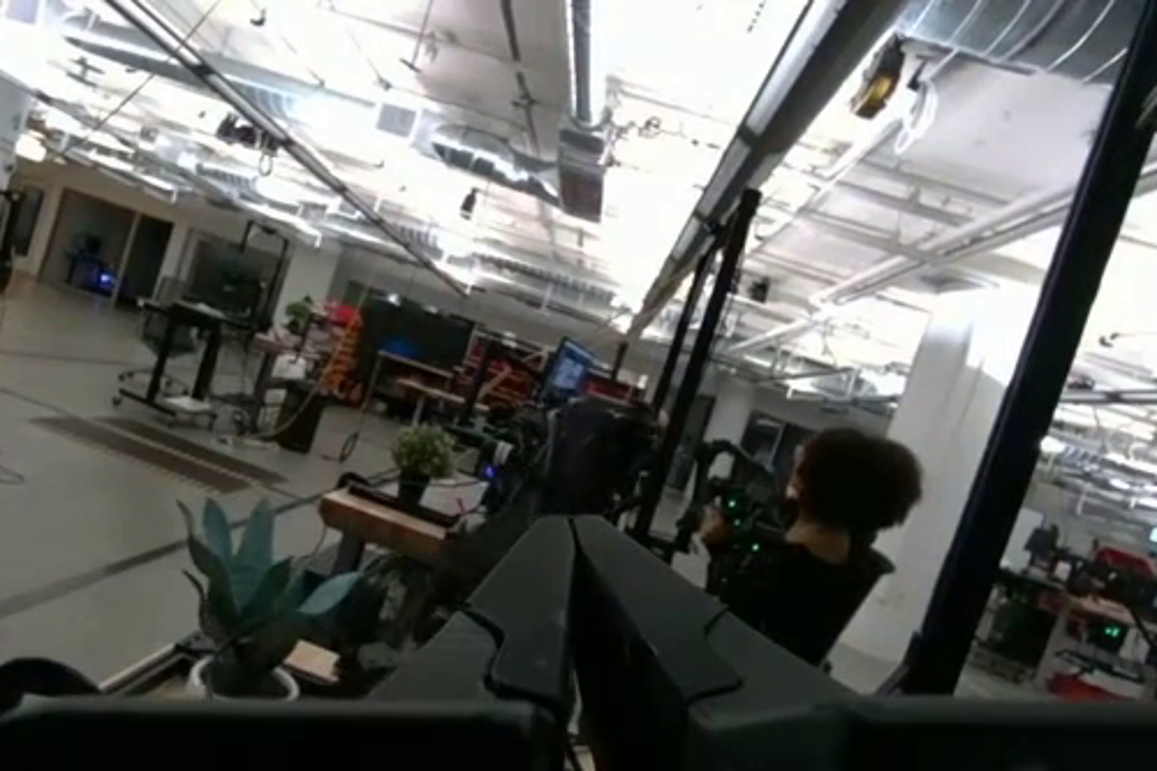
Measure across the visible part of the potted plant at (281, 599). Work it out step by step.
Actual span ≈ 12.6 cm
Opposite edges: (200, 599), (341, 599)
Span in the image = 341 − 200 = 141 px
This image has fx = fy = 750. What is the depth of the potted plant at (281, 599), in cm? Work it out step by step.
Depth = focal length × actual span / span in the image = 750 × 12.6 / 141 = 67.0 cm
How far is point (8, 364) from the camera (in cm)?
530.5
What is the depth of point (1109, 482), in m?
4.842
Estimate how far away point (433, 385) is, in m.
5.506
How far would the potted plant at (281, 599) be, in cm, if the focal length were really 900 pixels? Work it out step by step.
Depth = focal length × actual span / span in the image = 900 × 12.6 / 141 = 80.4 cm
